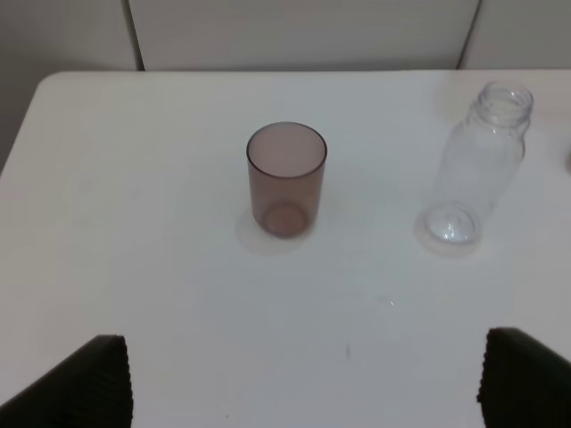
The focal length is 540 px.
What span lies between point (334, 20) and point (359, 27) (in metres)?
0.031

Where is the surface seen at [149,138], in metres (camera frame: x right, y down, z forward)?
(-0.148, -0.082, 0.570)

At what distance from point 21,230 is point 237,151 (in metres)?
0.215

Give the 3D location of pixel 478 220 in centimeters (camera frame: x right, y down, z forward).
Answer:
(16.4, 0.3, 47.5)

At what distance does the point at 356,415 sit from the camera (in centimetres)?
39.3

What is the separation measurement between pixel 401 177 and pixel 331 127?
0.328ft

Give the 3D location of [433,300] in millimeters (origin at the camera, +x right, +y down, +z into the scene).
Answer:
(120, 70, 456)

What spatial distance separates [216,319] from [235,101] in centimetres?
27.8

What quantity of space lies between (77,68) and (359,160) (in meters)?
0.356

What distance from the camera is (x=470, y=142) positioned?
0.417 metres

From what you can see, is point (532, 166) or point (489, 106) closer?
point (489, 106)

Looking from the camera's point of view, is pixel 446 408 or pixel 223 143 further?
pixel 223 143

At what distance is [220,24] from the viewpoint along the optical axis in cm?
62.6

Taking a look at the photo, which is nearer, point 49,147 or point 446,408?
point 446,408

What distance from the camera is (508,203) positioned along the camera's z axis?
20.85 inches

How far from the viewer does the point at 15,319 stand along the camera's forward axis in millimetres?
432

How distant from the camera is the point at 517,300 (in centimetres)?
46.0

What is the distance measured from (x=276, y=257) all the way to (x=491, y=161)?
0.194m

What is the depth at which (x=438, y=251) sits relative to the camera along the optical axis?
1.604 feet

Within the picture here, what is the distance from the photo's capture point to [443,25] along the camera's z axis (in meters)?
0.644

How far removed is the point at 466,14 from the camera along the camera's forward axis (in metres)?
0.635
